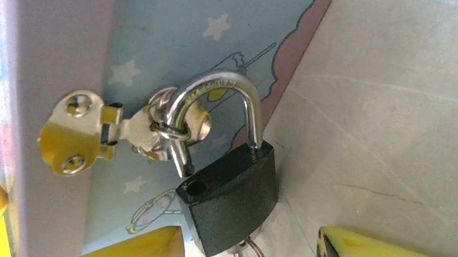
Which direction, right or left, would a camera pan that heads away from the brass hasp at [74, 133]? right
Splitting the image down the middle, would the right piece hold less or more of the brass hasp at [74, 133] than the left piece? less
